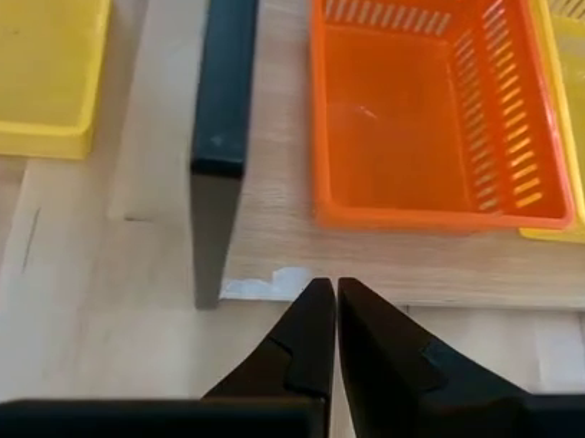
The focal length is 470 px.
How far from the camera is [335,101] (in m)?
0.254

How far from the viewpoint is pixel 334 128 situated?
0.812 feet

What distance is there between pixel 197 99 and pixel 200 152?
0.038ft

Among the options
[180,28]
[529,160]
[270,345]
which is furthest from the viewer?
[180,28]

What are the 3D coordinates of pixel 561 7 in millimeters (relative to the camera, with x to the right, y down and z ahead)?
(151, -118, 259)

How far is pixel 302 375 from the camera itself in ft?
0.206

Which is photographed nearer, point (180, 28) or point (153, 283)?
point (153, 283)

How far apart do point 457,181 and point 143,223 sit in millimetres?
175

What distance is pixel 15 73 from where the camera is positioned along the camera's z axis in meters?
0.273

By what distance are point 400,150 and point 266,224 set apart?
84mm

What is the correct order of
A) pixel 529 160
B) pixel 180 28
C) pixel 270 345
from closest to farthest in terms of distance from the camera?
pixel 270 345 < pixel 529 160 < pixel 180 28

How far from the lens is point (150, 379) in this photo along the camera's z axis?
9.24 inches

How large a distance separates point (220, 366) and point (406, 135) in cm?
15.8

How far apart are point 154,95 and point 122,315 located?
0.133m

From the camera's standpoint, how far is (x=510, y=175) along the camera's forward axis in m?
0.228

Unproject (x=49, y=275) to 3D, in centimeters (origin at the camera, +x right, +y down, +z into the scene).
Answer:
(-12.5, 2.9, 24.2)

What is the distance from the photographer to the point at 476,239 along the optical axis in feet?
0.813

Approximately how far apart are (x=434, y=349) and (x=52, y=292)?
223 mm

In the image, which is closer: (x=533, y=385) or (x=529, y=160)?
(x=529, y=160)

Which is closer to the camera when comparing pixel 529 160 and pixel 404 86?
pixel 529 160

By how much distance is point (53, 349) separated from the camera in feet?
0.758

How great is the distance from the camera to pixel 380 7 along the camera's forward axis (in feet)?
0.872

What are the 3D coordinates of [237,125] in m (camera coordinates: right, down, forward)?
(-0.011, -0.018, 0.092)
